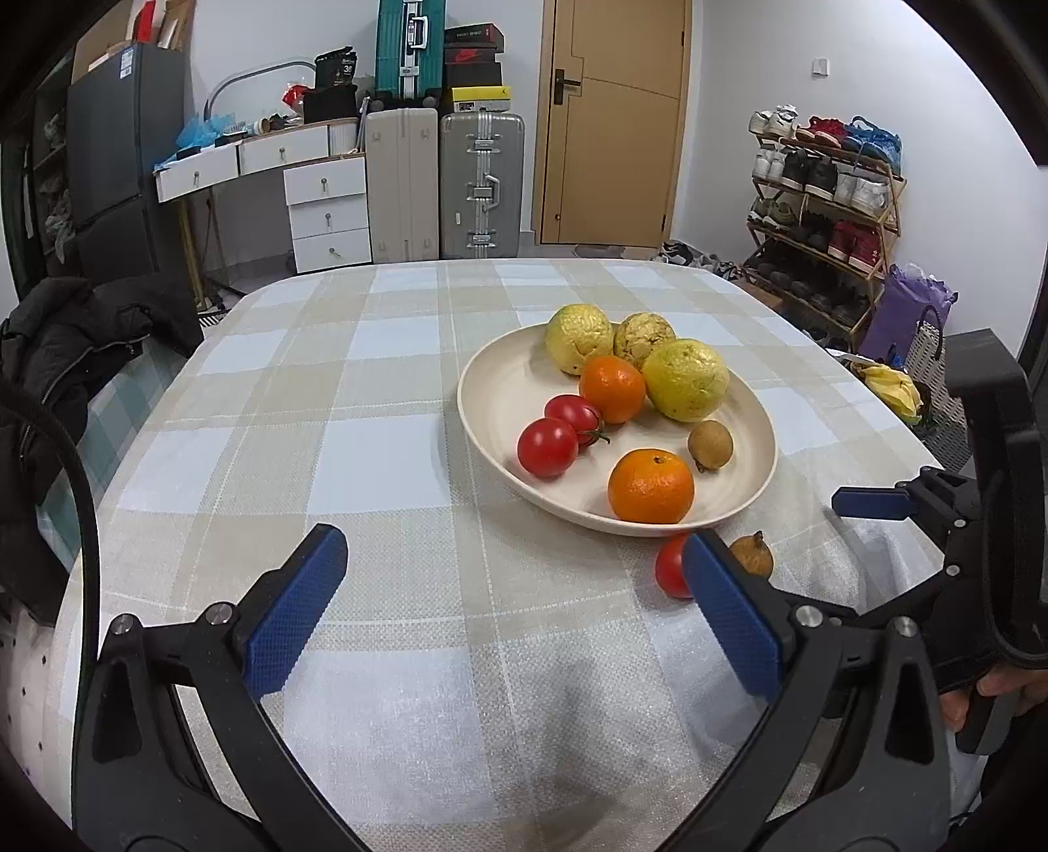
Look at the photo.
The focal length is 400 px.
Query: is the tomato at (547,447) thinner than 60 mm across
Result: Yes
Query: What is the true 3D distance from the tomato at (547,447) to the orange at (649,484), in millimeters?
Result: About 71 mm
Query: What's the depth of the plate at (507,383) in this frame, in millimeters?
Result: About 303 mm
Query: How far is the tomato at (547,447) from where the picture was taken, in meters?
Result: About 0.218 m
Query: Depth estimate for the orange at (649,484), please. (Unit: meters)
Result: About 0.159 m
